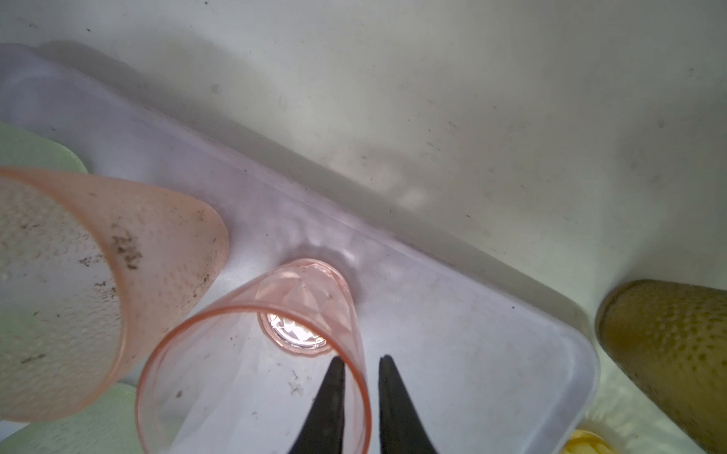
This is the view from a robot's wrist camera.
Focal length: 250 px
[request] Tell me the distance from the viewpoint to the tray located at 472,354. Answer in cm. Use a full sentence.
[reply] Along the camera's viewing axis, the tray located at 472,354 is 15.9cm out.
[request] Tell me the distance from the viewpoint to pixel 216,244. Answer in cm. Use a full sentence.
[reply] Along the camera's viewing axis, pixel 216,244 is 12.7cm out.
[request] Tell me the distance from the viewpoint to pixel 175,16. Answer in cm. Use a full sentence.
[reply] Along the camera's viewing axis, pixel 175,16 is 13.3cm out.
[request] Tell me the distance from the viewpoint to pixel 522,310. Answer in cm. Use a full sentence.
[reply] Along the camera's viewing axis, pixel 522,310 is 15.3cm out.
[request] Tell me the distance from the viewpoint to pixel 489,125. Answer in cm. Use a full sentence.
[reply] Along the camera's viewing axis, pixel 489,125 is 14.0cm out.
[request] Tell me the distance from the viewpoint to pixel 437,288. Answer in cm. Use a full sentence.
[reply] Along the camera's viewing axis, pixel 437,288 is 15.2cm out.
